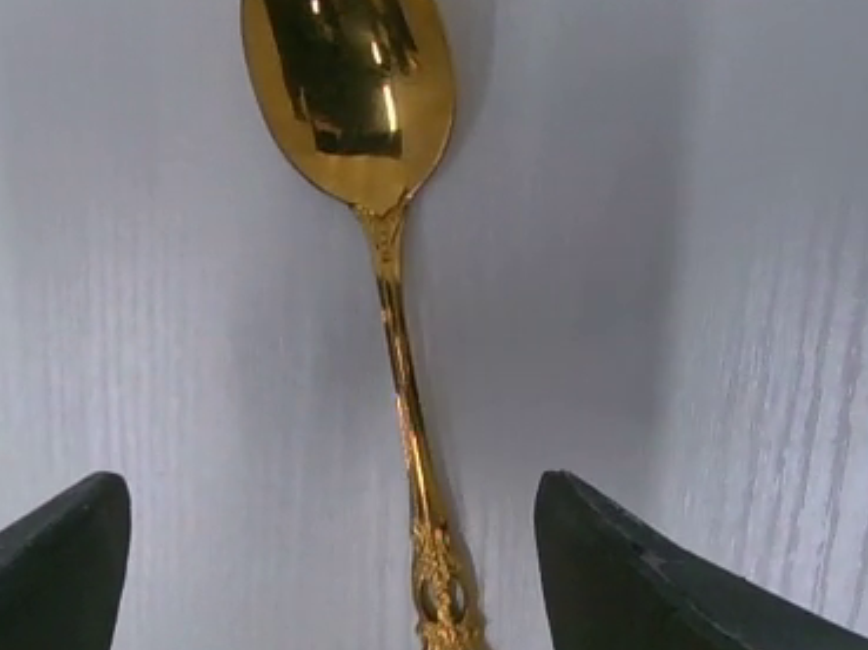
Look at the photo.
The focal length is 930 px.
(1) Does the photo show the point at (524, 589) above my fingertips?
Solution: no
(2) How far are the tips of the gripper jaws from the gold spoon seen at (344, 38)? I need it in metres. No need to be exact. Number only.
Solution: 0.07
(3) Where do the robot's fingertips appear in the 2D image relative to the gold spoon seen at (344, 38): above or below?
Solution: below
